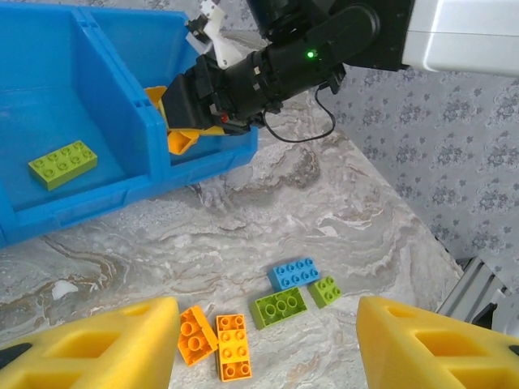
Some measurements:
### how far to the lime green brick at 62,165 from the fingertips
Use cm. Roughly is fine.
36

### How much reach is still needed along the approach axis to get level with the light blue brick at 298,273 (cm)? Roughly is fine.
26

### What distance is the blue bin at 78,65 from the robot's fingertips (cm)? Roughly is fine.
44

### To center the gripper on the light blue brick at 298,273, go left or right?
right

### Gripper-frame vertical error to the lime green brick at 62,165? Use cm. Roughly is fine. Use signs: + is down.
5

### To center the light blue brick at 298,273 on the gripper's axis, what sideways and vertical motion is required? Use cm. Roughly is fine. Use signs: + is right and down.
(4, 20)

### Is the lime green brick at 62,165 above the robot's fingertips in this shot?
yes

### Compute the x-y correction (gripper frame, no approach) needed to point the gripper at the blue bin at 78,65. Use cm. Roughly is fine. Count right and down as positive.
(-25, -5)

